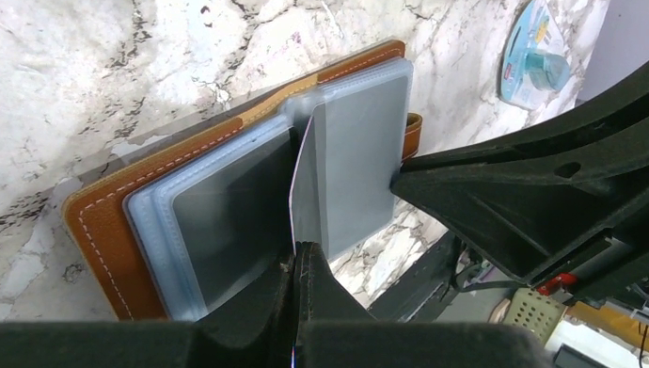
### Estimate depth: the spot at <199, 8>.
11.6 centimeters

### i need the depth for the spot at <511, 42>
30.7 centimeters

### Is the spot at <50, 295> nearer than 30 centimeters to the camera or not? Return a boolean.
True

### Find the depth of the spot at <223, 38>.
12.5 centimeters

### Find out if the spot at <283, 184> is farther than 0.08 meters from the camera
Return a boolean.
True

